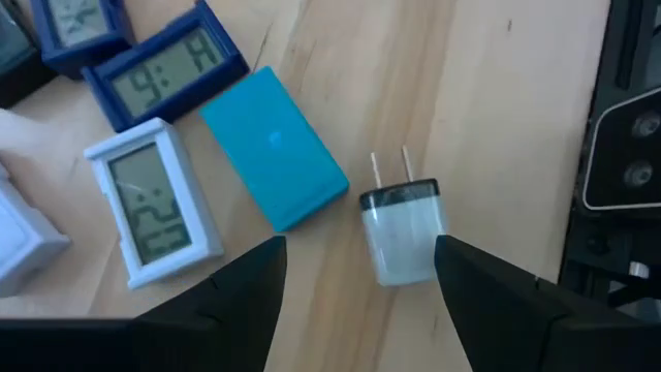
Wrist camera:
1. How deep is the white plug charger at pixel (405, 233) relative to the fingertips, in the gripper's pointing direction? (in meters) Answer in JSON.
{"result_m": 0.009}
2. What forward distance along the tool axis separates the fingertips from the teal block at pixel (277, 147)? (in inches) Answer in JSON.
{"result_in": 1.4}
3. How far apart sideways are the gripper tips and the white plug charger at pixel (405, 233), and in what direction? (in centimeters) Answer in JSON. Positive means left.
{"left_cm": -1.5}
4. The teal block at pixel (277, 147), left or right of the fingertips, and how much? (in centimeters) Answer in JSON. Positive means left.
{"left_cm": 3.3}
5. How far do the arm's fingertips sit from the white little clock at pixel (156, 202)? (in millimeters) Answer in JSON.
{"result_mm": 87}
